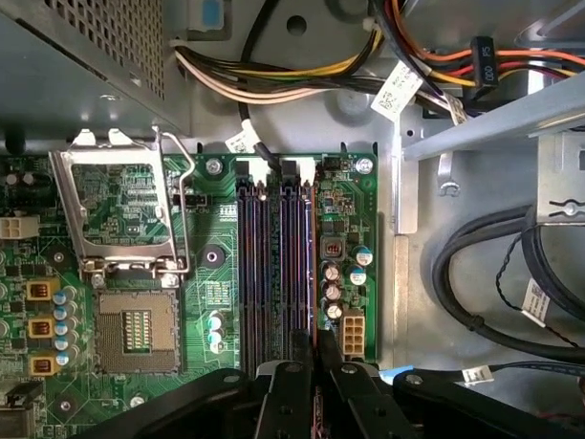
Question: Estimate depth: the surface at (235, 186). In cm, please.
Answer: 16.9 centimeters

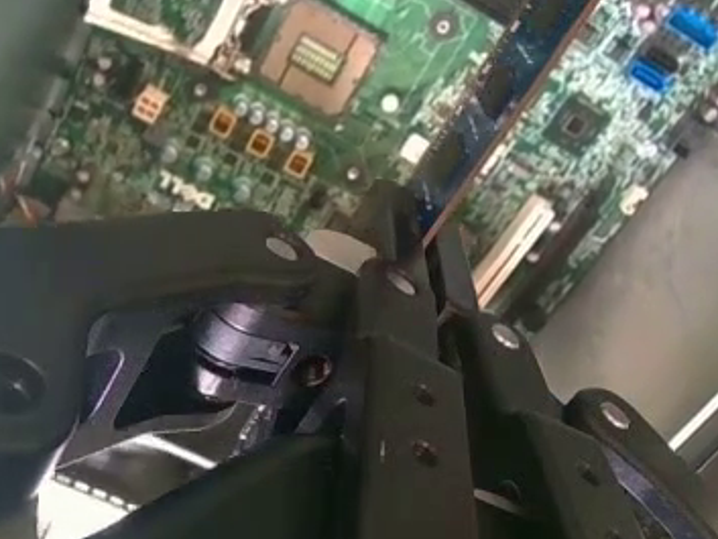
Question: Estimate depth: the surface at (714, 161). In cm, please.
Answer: 32.8 centimeters

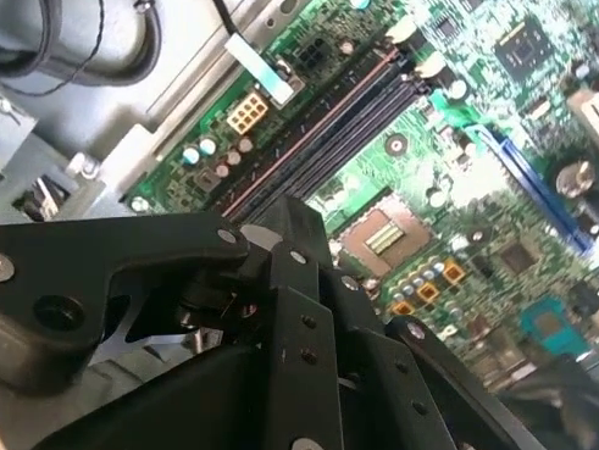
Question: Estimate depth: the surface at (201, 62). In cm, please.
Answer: 24.0 centimeters

